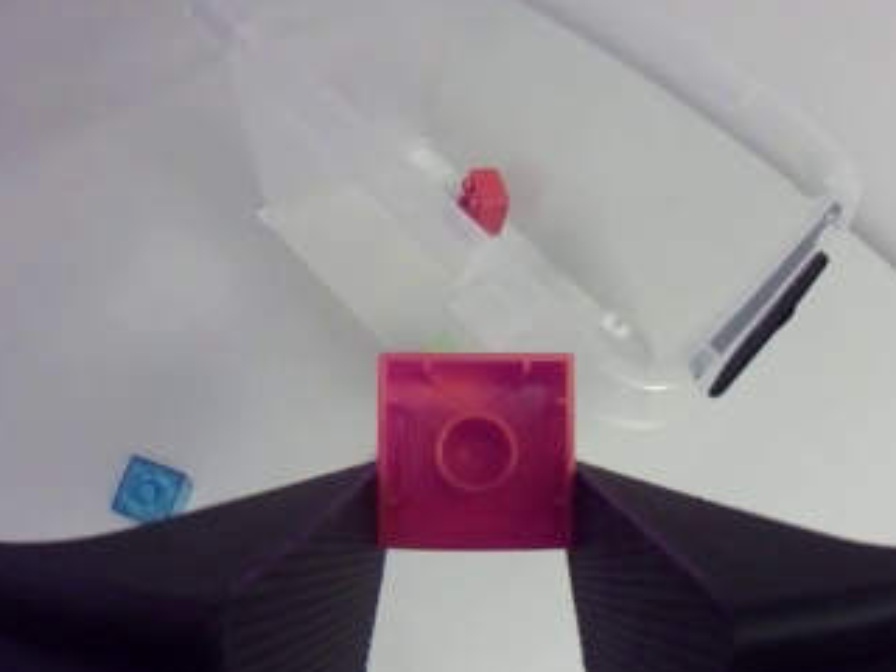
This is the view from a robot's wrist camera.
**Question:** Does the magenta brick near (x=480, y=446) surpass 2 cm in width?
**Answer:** yes

